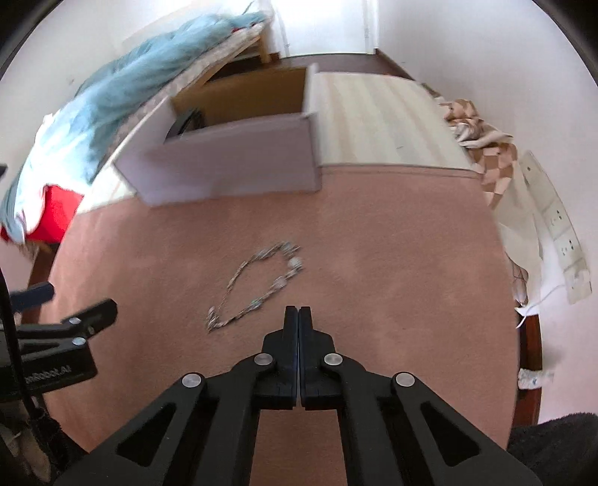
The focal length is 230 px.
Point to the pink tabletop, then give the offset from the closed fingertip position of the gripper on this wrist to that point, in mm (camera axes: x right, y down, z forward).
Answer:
(392, 269), offset (63, -26, 15)

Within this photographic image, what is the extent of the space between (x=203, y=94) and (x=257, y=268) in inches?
8.24

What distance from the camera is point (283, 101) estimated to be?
0.211 m

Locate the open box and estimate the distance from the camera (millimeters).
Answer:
(232,168), 161 millimeters

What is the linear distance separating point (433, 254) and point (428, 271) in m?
0.015

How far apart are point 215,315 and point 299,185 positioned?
11.6cm

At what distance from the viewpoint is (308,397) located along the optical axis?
6.5cm

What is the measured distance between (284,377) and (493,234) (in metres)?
0.195

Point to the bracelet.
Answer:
(258,286)

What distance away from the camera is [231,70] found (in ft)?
5.556

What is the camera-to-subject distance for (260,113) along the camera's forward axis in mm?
226

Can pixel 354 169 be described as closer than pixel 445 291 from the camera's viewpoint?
No

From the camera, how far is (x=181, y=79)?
0.530 metres

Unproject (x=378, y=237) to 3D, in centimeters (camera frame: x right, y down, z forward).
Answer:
(5.7, -1.2, 15.6)

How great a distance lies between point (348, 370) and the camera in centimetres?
7.1

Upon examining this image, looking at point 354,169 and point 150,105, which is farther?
point 150,105

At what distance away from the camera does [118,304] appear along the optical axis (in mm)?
160

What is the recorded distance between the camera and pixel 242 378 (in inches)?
2.68

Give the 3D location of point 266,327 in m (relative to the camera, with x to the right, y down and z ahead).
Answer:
(-0.019, 0.046, 0.138)

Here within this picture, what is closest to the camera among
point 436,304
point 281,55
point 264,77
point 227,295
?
point 436,304
